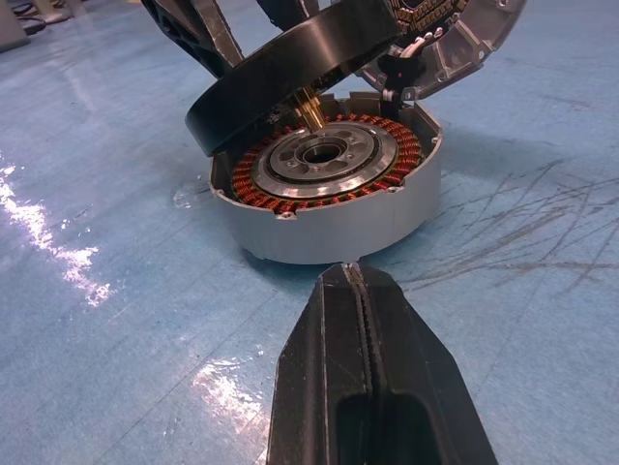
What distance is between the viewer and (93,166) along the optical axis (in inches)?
10.15

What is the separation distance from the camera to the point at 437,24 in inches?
6.11

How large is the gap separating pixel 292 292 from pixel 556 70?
224 millimetres

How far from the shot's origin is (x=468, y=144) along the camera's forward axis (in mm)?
194

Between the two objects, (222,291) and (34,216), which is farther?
(34,216)

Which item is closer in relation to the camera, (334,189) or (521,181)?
(334,189)

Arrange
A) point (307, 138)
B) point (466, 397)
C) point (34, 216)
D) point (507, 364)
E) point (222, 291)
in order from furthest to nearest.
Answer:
point (34, 216) > point (307, 138) > point (222, 291) > point (507, 364) > point (466, 397)

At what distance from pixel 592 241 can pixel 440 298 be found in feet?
0.196

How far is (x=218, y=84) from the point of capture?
11.9cm

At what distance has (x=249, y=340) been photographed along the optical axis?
0.429 ft

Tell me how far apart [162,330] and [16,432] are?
0.170 feet

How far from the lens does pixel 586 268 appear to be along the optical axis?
128mm

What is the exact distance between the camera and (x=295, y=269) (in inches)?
5.95

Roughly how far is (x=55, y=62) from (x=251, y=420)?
61.6 cm

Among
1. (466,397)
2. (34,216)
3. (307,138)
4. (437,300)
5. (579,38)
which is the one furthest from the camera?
(579,38)

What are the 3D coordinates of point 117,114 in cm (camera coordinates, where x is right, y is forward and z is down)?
(-16.1, 32.5, -10.1)

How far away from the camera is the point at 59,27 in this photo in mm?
790

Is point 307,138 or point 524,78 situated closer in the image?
point 307,138

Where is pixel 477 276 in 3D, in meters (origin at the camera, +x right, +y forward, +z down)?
(0.060, 0.134, 0.015)

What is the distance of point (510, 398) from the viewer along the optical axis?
0.102 m

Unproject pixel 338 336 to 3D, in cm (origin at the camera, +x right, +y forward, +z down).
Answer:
(0.6, 6.9, 1.9)

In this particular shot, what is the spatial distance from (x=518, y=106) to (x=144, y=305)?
218mm

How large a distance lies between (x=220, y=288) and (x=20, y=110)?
1.241ft
